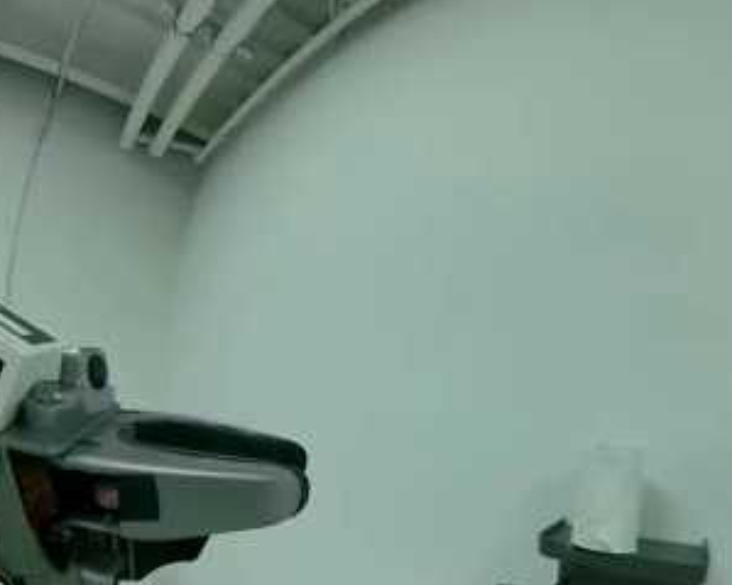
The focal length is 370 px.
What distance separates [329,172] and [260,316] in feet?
1.378

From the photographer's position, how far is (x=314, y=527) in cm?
66.4

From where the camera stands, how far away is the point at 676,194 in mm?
368

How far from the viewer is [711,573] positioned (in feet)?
0.605

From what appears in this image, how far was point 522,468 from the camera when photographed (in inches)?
15.50

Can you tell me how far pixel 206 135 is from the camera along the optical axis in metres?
2.123

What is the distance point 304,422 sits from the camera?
30.46 inches

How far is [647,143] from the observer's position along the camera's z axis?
421 millimetres

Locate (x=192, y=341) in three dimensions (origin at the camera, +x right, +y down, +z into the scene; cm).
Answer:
(-69.6, 16.5, 151.6)

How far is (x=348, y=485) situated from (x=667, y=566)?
1.780ft

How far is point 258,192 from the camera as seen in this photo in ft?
4.625

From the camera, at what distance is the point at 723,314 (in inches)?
11.07

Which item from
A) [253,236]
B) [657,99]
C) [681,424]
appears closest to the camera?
[681,424]

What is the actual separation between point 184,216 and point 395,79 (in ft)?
5.446

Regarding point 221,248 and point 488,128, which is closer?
point 488,128

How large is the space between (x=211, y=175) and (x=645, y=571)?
2356 millimetres

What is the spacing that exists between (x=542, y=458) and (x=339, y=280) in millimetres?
567

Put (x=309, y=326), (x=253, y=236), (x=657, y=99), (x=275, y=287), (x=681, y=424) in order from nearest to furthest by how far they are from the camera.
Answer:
1. (x=681, y=424)
2. (x=657, y=99)
3. (x=309, y=326)
4. (x=275, y=287)
5. (x=253, y=236)

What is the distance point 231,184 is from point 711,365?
71.17 inches

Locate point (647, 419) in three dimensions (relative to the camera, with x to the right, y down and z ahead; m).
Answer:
(0.299, 0.125, 0.303)

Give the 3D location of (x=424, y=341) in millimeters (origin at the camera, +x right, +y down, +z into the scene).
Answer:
(91, 76, 589)

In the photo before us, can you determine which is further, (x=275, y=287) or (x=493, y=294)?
(x=275, y=287)

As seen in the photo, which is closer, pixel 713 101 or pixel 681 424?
pixel 681 424
